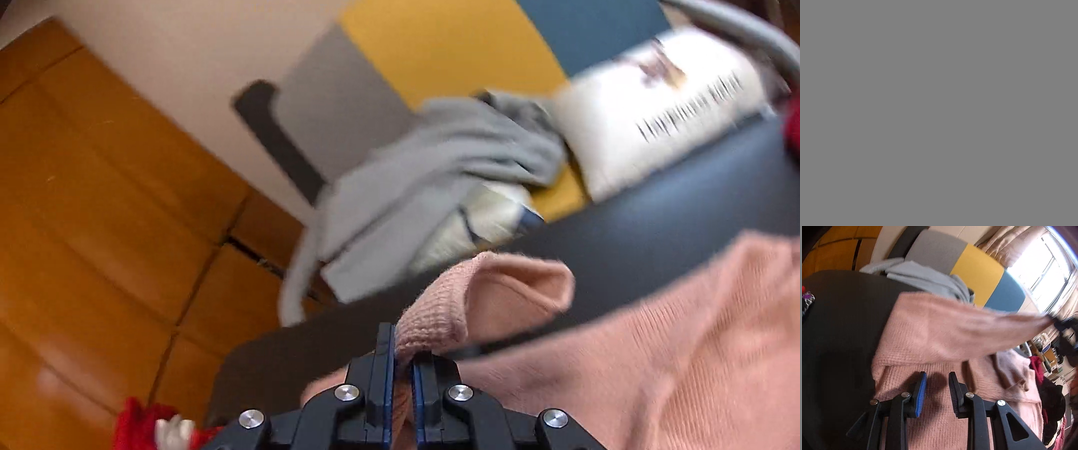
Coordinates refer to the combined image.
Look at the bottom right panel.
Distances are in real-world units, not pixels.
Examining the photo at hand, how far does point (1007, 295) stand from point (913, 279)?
2.608ft

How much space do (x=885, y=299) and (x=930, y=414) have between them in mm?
234

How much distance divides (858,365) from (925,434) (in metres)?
0.112

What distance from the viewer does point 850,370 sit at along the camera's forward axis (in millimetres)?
97

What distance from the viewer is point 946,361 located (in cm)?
14.5

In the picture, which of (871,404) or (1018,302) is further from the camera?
(1018,302)

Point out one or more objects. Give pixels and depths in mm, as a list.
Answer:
- pink sweater (933, 336): 155 mm

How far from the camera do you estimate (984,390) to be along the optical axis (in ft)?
0.461

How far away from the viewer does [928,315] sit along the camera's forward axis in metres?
0.181

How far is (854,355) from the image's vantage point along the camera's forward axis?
4.32 inches

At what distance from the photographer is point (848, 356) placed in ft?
0.341

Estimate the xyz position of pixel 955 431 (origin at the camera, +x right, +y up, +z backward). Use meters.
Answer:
(0.020, -0.099, -0.093)

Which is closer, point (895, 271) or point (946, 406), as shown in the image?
point (946, 406)

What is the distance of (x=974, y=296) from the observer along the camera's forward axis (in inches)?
26.09

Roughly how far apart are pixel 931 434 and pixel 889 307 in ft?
0.727

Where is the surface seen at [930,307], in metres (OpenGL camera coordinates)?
(-0.014, 0.074, -0.195)

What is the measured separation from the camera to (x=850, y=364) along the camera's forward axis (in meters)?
0.100
